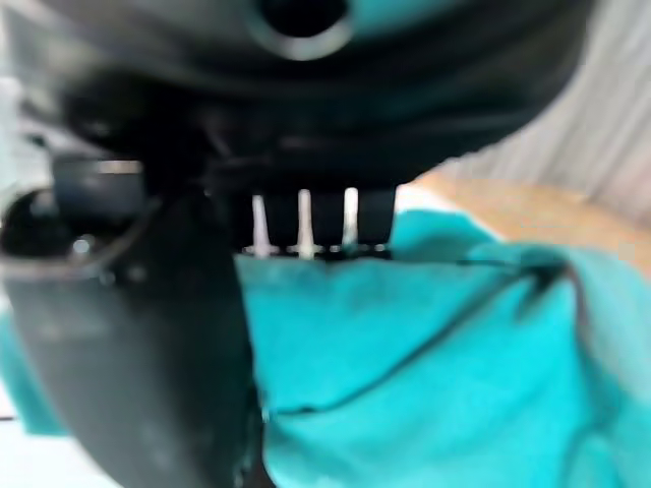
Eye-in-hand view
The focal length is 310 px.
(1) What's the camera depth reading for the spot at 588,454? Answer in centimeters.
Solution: about 9.7cm
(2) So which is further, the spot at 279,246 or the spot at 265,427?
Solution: the spot at 279,246
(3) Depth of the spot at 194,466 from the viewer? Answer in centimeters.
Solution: about 6.8cm
